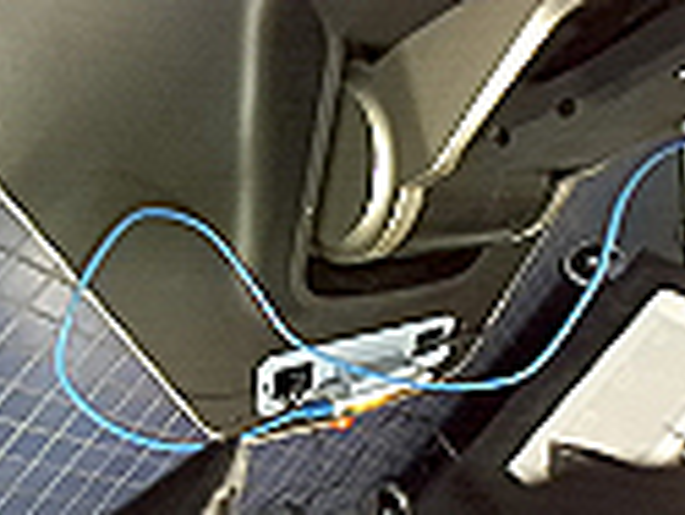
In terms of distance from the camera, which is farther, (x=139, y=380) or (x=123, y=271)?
(x=139, y=380)

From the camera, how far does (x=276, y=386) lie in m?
0.395

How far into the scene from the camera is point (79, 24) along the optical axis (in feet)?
0.789

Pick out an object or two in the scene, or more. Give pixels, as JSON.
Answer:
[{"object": "blue cable", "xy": [90, 271]}]

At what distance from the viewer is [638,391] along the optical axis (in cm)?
108.4

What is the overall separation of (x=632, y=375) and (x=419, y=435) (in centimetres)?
51.8

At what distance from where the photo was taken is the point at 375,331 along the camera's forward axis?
451mm

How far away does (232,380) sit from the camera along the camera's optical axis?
0.371 metres

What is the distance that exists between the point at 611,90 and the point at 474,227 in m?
0.133

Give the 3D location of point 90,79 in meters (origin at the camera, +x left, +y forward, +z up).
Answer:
(0.133, 0.250, 0.094)

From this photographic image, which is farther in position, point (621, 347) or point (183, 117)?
point (621, 347)

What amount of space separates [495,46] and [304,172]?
129mm

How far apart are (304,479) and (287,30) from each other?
103.1 centimetres

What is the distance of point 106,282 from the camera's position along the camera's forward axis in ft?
0.938

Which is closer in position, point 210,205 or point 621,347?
point 210,205

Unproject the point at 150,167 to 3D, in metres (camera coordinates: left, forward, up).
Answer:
(0.113, 0.284, 0.054)

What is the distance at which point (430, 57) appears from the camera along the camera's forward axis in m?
0.260

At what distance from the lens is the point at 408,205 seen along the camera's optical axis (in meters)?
0.285
